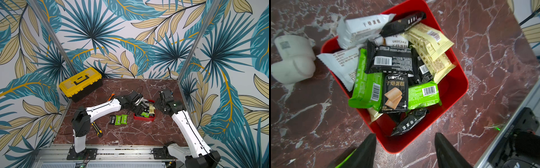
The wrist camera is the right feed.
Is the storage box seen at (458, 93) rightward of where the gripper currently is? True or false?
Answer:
True
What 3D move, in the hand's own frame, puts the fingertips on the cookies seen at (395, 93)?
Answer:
Left: 1.6 cm, up: 0.3 cm, forward: 7.2 cm
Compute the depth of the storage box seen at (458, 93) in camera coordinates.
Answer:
18.5 cm
